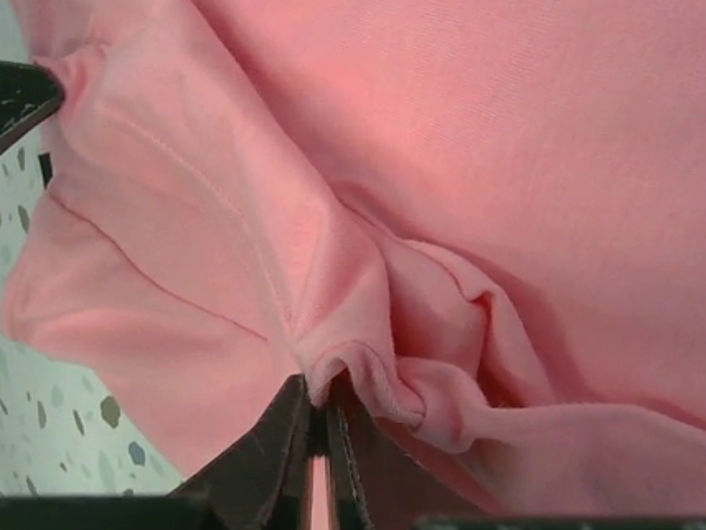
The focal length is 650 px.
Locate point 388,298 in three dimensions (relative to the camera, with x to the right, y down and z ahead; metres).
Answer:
(0.008, 0.007, 0.142)

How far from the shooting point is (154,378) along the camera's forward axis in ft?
0.755

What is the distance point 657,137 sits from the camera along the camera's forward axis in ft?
0.376

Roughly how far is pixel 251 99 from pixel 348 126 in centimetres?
2.5

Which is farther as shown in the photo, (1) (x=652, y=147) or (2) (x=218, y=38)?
(2) (x=218, y=38)

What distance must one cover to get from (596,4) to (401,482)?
0.089m

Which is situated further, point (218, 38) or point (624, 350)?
point (218, 38)

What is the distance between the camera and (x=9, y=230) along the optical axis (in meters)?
0.342

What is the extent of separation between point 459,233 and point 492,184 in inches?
0.53

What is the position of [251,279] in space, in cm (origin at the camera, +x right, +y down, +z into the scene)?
(-2.9, 0.4, 18.5)

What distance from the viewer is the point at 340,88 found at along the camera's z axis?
162mm

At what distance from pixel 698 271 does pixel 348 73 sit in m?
0.090

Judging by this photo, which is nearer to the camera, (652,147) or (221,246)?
(652,147)

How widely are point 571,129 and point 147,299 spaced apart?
0.506ft

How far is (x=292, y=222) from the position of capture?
5.95 inches

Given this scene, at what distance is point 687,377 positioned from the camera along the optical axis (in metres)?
0.117

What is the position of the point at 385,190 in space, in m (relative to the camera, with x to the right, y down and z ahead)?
(0.007, -0.017, 0.157)

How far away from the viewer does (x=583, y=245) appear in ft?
0.414

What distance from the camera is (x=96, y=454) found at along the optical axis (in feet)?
1.048

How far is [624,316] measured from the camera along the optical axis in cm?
12.3

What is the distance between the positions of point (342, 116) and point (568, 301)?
7.1 cm

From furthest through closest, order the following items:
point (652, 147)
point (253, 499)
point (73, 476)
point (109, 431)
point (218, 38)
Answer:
point (73, 476)
point (109, 431)
point (218, 38)
point (652, 147)
point (253, 499)

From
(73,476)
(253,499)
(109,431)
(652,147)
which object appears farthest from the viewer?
(73,476)
